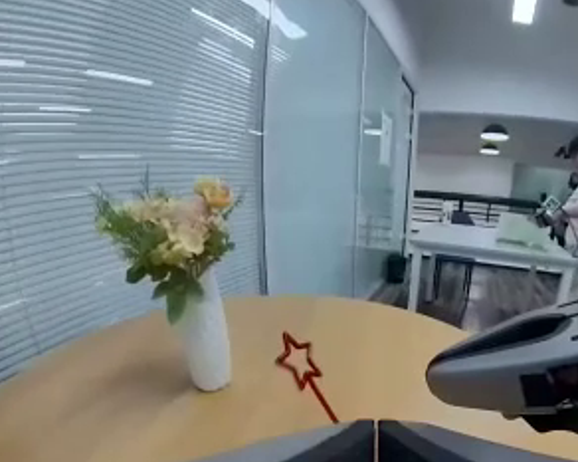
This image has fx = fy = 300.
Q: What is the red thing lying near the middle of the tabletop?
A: A star shape on a stick.
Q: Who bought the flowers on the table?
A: Can't tell from the photo.
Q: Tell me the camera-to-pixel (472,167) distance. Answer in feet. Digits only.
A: 14.5
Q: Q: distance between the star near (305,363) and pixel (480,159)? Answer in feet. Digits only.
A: 16.7
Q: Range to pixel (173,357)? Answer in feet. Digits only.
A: 1.9
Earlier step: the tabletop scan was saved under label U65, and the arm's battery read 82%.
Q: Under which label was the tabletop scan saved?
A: U65
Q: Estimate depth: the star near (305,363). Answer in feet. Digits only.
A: 1.7
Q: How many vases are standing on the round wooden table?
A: There is one vase on the table.
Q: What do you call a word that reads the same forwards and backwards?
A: It is called a palindrome.
